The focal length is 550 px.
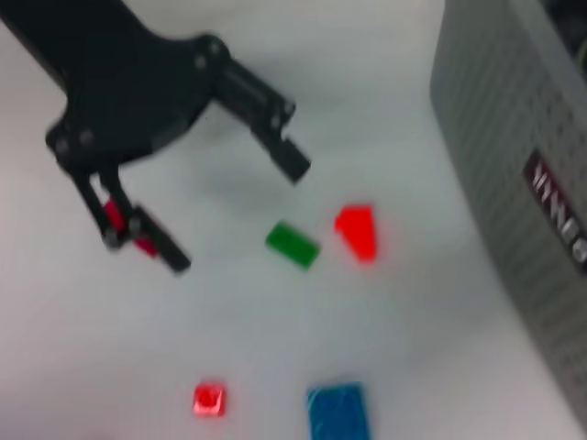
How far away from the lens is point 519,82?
0.788 feet

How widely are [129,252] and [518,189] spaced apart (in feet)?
0.76

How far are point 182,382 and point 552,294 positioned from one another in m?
0.20

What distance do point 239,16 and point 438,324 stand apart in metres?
0.27

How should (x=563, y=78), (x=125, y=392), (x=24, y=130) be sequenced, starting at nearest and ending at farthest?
(x=563, y=78) → (x=125, y=392) → (x=24, y=130)

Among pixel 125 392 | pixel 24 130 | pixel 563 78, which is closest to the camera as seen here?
pixel 563 78

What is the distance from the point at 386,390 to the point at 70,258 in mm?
210

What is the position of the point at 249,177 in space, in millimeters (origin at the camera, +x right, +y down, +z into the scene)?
(-33, -31, 370)

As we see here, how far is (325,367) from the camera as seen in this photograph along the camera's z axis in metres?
0.32

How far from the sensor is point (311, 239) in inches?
13.76

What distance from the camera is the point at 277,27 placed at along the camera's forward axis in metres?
0.42

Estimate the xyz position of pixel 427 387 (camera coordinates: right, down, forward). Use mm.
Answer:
(71, 91, 309)

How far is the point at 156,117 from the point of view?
21.9 cm

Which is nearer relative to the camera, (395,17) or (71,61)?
(71,61)

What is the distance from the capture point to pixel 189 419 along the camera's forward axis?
0.31m

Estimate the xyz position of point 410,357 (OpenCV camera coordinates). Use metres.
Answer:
(0.063, 0.076, 0.317)

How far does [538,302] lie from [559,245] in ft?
0.17

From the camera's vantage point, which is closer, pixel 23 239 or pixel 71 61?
pixel 71 61

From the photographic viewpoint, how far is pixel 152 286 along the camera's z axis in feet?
1.13

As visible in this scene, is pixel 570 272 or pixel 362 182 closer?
pixel 570 272

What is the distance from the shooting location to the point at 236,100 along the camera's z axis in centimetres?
23.1

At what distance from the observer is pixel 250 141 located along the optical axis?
0.38m

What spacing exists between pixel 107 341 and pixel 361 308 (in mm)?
152
